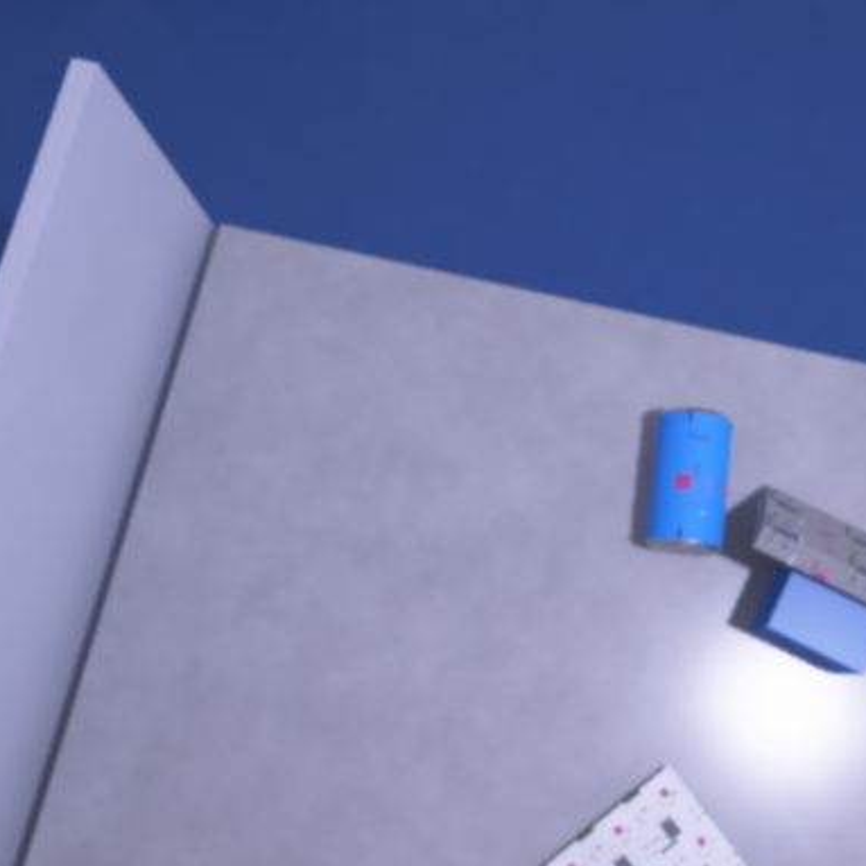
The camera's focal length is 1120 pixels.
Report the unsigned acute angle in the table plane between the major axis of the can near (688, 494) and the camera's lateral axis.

around 82°

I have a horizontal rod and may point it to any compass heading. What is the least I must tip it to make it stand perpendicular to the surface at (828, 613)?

around 90°

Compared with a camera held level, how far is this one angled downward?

around 76°

